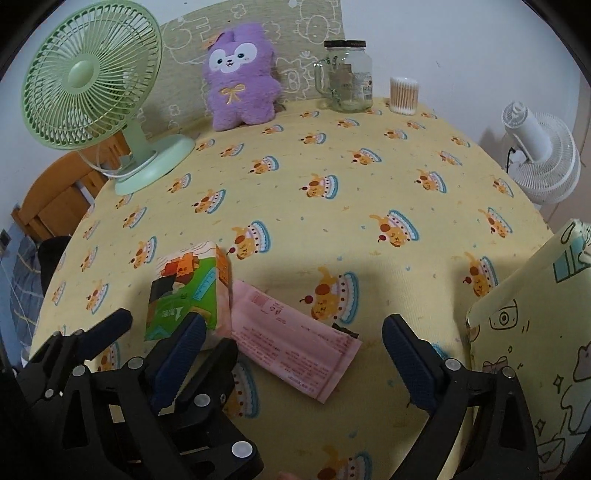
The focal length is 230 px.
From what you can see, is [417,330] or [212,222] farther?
[212,222]

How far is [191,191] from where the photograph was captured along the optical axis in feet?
0.80

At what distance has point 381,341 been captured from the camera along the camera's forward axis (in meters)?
0.12

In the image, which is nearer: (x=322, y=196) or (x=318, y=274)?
(x=318, y=274)

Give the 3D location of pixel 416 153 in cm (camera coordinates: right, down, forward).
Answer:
(15.3, -12.4, 23.4)

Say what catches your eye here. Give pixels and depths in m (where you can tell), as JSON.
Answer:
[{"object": "pale yellow patterned fabric bin", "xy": [536, 351]}, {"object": "tissue pack", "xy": [187, 292], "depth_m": 0.130}, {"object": "pink packet", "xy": [296, 342], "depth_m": 0.118}]

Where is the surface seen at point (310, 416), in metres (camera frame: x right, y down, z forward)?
(0.009, 0.087, 0.099)

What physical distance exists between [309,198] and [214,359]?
0.16 m

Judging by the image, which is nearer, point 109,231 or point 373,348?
point 373,348

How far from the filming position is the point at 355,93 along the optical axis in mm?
310

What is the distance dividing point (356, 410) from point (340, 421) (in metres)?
0.01

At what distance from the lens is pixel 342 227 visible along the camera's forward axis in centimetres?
17.7

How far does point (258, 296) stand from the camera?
0.462ft

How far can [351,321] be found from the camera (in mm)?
130

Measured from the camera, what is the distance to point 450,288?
12.9 cm

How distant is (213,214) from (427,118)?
405mm

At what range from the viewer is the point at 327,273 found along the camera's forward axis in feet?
0.50

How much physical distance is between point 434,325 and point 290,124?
1.122 ft
